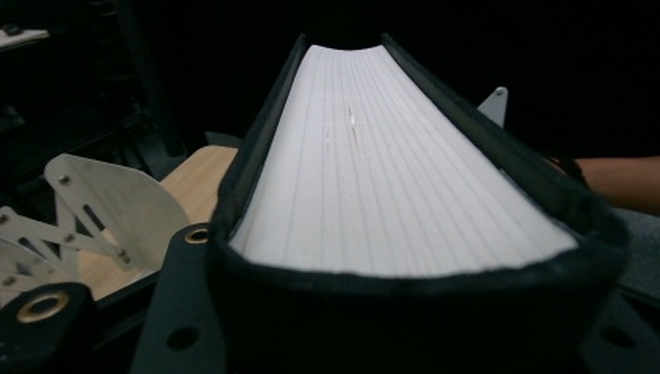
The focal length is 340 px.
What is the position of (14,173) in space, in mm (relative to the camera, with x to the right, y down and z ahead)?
(-1051, -45, 1118)

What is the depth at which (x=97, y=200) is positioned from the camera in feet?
1.13

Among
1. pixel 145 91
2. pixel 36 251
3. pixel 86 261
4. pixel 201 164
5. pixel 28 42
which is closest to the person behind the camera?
pixel 36 251

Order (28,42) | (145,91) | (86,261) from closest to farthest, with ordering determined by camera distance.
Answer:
1. (86,261)
2. (28,42)
3. (145,91)

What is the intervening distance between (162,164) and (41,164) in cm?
65.3

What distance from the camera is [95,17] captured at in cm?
146.8

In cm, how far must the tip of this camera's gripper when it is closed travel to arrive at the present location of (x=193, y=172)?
52.2

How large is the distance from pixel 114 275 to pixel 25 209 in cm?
120.7

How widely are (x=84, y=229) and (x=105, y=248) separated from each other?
1.12 inches

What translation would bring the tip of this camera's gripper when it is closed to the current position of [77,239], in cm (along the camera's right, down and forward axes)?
(-26.6, 5.1, 22.7)

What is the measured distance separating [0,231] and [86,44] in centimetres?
161.8

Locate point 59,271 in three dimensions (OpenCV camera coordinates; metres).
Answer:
(-0.270, 0.085, 0.335)

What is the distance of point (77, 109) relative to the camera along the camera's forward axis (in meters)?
1.45

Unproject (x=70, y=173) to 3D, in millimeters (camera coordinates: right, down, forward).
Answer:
(-246, -13, 318)

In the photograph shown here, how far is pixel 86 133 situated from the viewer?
1285 millimetres

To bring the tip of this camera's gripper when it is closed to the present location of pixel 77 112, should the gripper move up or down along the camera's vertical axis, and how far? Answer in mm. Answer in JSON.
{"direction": "up", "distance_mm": 320}

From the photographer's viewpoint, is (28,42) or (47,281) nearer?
(47,281)

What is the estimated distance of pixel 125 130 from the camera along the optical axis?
4.407 feet

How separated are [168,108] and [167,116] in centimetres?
4.0

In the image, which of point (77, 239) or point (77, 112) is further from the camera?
point (77, 112)

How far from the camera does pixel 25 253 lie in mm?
300

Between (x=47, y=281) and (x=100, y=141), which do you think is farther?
(x=100, y=141)

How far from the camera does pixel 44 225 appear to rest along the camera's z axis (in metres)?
0.31

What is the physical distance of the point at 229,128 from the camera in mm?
1416

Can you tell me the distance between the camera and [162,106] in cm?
135.6

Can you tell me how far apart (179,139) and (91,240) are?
1.18m
